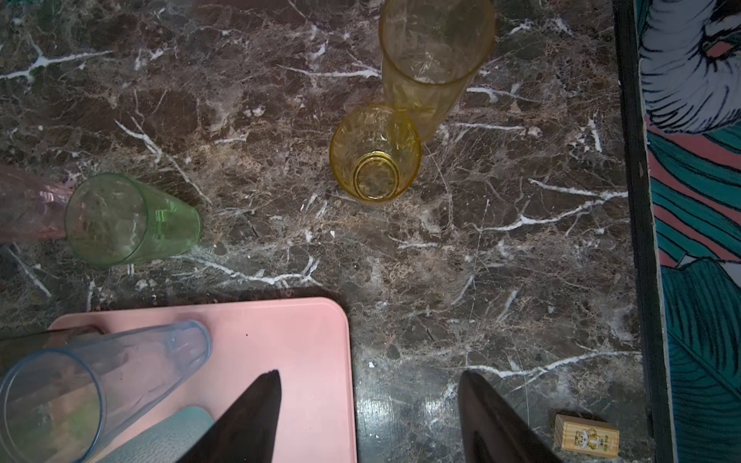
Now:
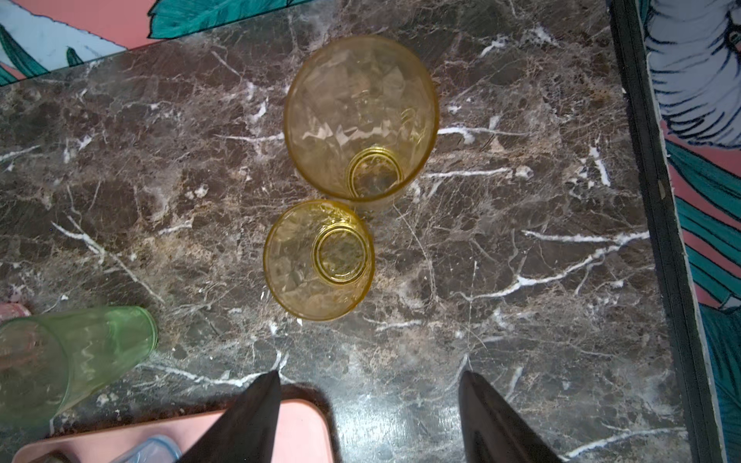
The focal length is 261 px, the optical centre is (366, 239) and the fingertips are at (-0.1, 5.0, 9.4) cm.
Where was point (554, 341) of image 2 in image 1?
[545, 272]
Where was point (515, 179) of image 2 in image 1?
[527, 136]
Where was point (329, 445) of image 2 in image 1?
[348, 341]
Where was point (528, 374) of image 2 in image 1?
[521, 297]
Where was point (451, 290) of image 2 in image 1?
[465, 221]
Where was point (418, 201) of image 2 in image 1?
[446, 144]
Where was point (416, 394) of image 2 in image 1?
[426, 305]
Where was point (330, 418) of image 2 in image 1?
[350, 318]
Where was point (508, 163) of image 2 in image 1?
[523, 122]
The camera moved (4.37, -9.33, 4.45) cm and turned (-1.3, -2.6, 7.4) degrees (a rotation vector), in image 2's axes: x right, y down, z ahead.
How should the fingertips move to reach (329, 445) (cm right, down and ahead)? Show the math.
In image 1: (348, 341)
Lens distortion: small
With the camera's turn undone = (348, 341) rotated by (1.3, 2.6, -7.4) degrees = (373, 335)
Parallax in y = 335 - 445 = -110 px
Pixels from centre = 335 - 239 = 96 px
Depth = (focal length · move down - pixels from centre · move ahead) / parallax = (261 · (-9.33) - 96 · 4.45) / (-110) = (-2435.13 - 427.2) / (-110) = -2862.33 / (-110) = 26.0 cm
Right of the camera ≈ -3.7 cm
Down from the camera ≈ 19.2 cm
From the fingertips = (right, down, depth) - fingertips = (-3.7, 19.2, 26.0) - (-0.1, 5.0, 9.4) = (-3.6, 14.2, 16.6) cm
Between the fingers? no
